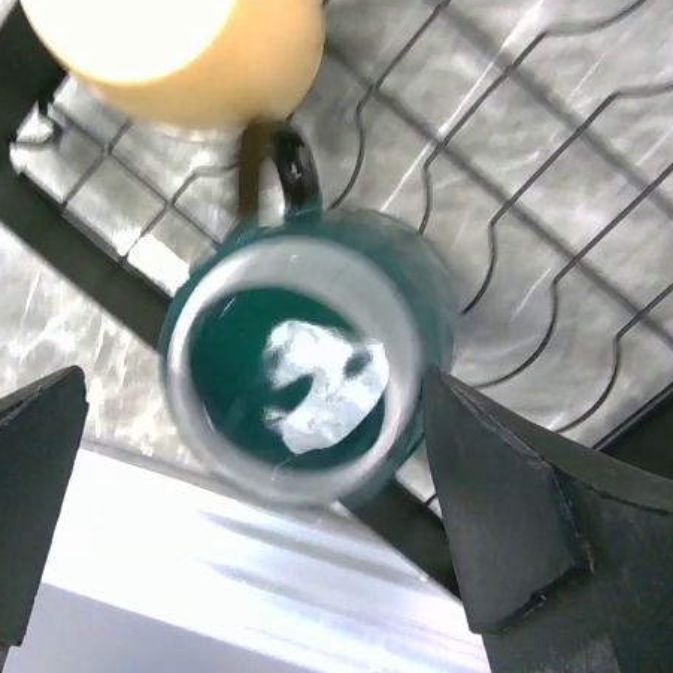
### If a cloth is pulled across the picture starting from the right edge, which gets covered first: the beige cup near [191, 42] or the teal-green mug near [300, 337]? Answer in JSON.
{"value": "the teal-green mug"}

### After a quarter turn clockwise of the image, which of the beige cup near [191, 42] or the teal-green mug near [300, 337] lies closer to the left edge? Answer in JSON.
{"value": "the teal-green mug"}

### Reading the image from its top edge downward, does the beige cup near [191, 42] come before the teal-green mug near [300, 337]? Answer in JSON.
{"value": "yes"}

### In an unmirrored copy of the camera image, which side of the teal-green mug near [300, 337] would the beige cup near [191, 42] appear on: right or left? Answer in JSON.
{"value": "left"}

